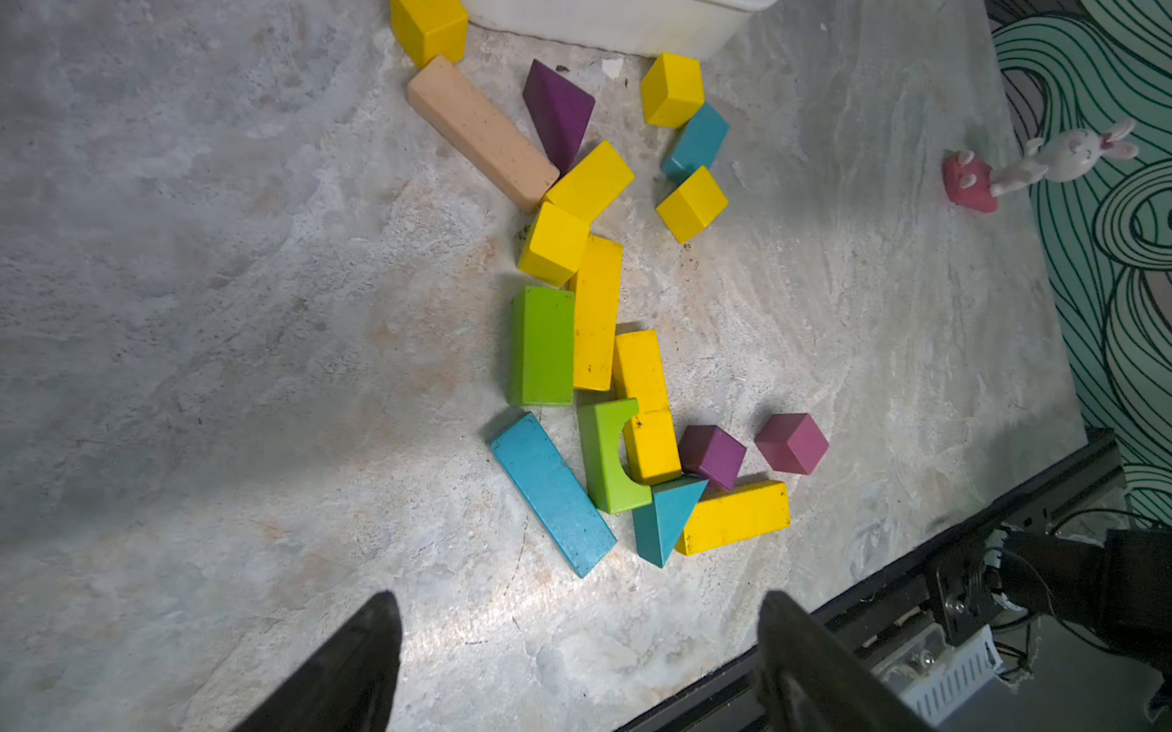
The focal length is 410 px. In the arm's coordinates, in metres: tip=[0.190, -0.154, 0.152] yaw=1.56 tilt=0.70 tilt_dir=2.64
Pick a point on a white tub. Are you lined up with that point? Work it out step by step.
White tub: at (632, 26)
Going straight down, the gripper lands at: (483, 504)
Offset right in the picture ≈ 0.082 m
Offset up in the picture ≈ 0.278 m
Picture right, in the arm's axes = (cos(yaw), sin(yaw)) = (cos(1.56), sin(1.56)) = (0.011, 1.000)
Picture up, in the arm's axes = (-sin(yaw), cos(yaw)) = (-1.000, 0.011)
Move = offset right × picture right + offset up × picture up = 0.082 × (0.011, 1.000) + 0.278 × (-1.000, 0.011) = (-0.277, 0.085) m
Goal = tip + move = (0.190, -0.154) + (-0.277, 0.085) = (-0.087, -0.069) m
Length of the move = √((-0.277)² + 0.085²) = 0.290 m
Lined up (within 0.02 m)? 0.290 ≥ 0.02, so no
